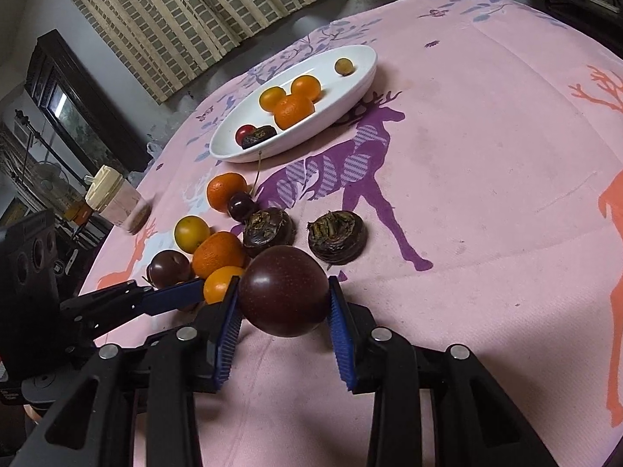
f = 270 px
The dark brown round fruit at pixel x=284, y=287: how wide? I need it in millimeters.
Around 37 mm
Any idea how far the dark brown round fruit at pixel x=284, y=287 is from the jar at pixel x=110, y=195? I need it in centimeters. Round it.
Around 41 cm
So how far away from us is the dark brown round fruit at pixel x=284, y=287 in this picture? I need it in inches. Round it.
Around 4 in
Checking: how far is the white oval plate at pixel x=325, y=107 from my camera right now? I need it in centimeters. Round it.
Around 23 cm
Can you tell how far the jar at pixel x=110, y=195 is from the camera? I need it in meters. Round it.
Around 0.38 m
